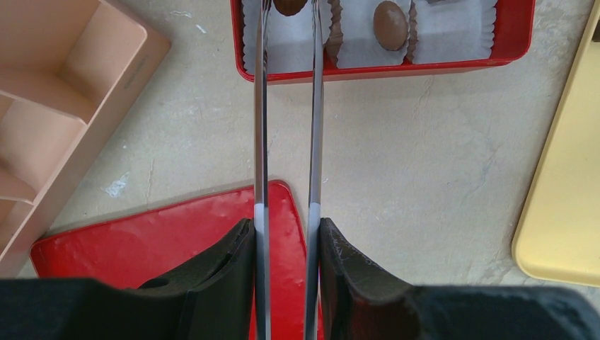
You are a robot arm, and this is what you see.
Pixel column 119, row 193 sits 28 cm from the camera.
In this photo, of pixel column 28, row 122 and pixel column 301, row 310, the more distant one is pixel column 301, row 310.
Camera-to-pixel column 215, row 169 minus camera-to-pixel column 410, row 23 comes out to 4 cm.
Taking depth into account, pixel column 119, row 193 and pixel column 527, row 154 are 38 cm apart.
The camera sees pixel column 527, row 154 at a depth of 28 cm.
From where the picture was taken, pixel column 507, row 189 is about 29 cm away.
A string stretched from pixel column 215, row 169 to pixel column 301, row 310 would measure 17 cm.
